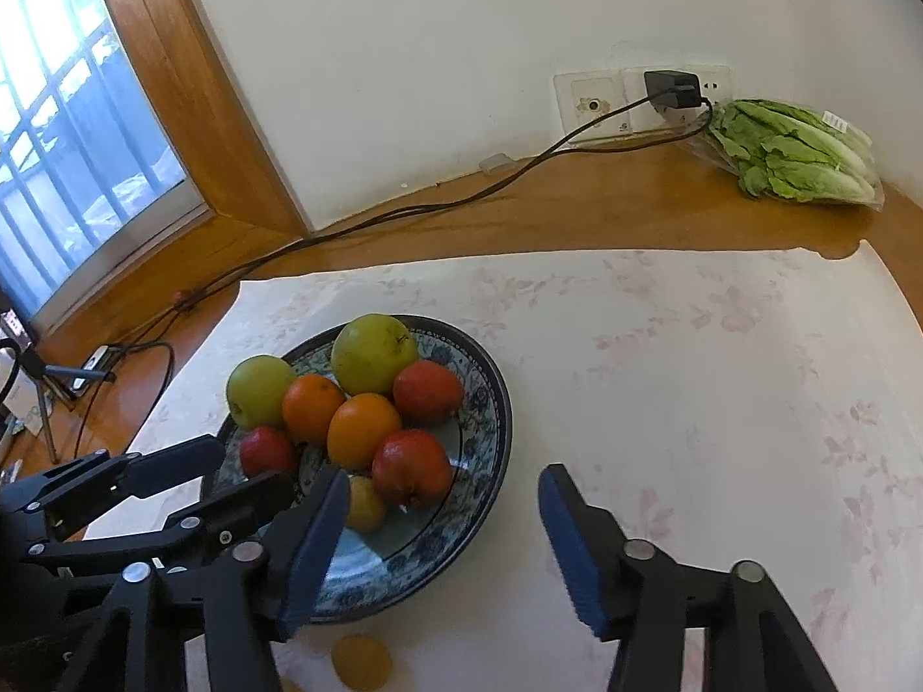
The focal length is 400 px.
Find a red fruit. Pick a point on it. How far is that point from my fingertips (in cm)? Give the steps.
Where the fingertips would meet: pixel (450, 480), depth ≈ 12.9 cm
Red fruit: pixel (411, 465), depth ≈ 15.0 cm
Ahead = object depth - fingertip depth = 15.0 - 12.9 = 2.1 cm
Right of the fingertips ≈ -1.5 cm
Down from the fingertips ≈ 0.0 cm
Distance = √(ahead² + right² + down²) = √(2.1² + (-1.5)² + 0.0²) = 2.6 cm
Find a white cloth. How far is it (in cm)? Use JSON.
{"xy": [762, 406], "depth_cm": 14.5}
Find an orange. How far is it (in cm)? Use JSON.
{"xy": [313, 400], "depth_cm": 18.7}
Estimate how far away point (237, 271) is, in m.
0.445
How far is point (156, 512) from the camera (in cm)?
21.1
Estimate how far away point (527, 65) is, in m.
0.344
